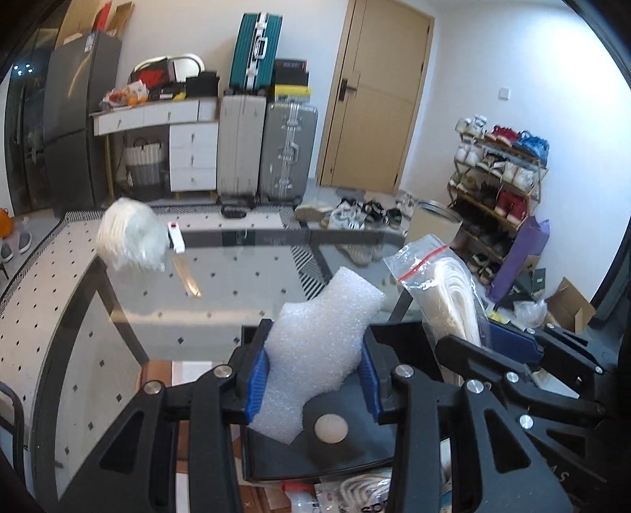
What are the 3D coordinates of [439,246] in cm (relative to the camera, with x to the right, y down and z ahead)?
(8.3, -1.0, 14.4)

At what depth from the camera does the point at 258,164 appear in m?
1.503

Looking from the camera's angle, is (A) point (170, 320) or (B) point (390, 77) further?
(B) point (390, 77)

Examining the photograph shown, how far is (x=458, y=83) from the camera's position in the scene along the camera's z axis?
1.403 meters

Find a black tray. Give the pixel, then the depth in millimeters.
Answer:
(355, 453), 159 millimeters

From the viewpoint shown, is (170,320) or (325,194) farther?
(325,194)

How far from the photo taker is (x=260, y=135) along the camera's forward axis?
138.6 centimetres

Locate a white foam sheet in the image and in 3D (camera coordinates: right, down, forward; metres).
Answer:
(319, 339), at (0.002, 0.030, 0.093)

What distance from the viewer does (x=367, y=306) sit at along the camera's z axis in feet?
0.324

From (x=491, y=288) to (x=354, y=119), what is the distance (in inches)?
69.25

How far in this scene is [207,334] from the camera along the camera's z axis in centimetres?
24.7

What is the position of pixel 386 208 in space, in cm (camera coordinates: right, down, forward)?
(62.2, -46.3, 199.2)

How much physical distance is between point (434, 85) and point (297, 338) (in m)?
2.668

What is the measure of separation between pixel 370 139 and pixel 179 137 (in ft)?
5.427

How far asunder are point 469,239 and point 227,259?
1656 mm

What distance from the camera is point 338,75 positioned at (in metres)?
1.596

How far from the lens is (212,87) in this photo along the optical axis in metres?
1.160

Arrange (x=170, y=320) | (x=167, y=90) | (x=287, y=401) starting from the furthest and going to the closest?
(x=167, y=90) → (x=170, y=320) → (x=287, y=401)

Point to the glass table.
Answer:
[236,276]

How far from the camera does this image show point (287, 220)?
1.501 m
